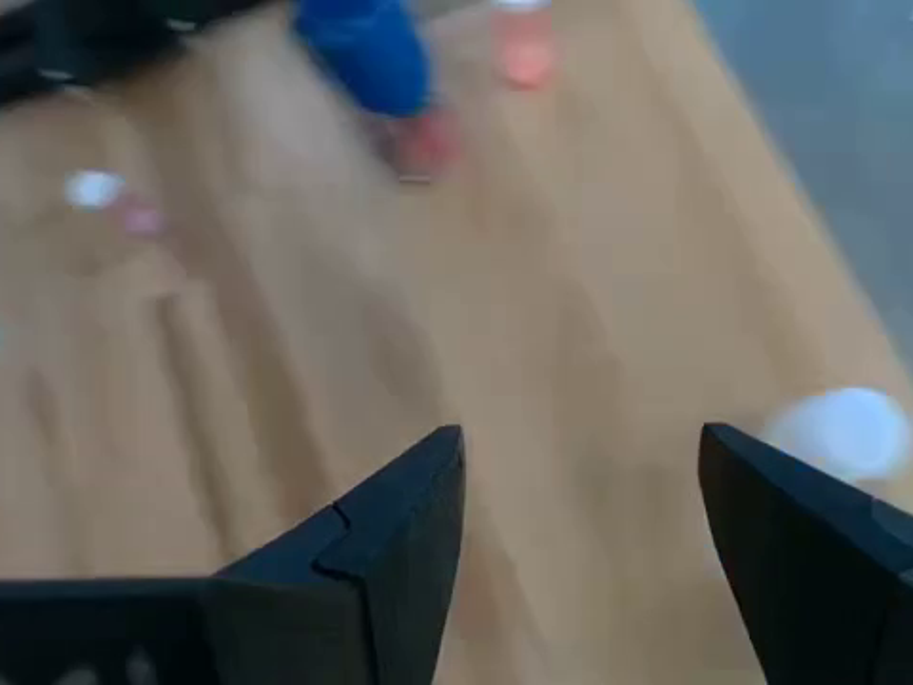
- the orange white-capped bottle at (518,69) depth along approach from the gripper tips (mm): 246
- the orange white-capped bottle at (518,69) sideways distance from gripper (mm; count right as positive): -18
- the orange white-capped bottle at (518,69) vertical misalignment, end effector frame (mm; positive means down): -77
